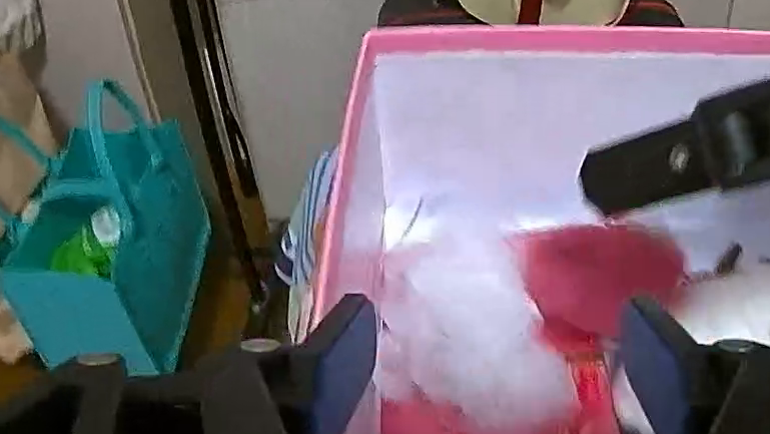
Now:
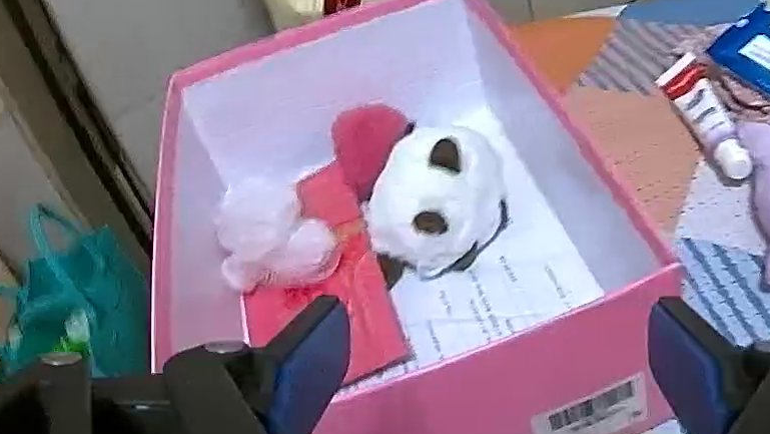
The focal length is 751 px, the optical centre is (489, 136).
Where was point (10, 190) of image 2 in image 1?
[81, 50]
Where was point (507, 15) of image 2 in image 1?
hidden
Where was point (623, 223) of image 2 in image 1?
out of view
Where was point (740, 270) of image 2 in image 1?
out of view
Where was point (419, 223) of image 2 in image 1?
hidden
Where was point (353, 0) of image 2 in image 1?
out of view
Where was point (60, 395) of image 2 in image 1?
on the gripper
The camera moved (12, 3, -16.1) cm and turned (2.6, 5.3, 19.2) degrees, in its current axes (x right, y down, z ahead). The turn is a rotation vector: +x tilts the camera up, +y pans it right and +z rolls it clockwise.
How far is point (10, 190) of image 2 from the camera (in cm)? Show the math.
Match in image 1: (81, 50)
Lens distortion: too large to triangulate
Depth ≈ 110.1 cm
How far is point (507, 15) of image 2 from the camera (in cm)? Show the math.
Match in image 1: hidden, so can't triangulate
Depth ≈ 123.8 cm
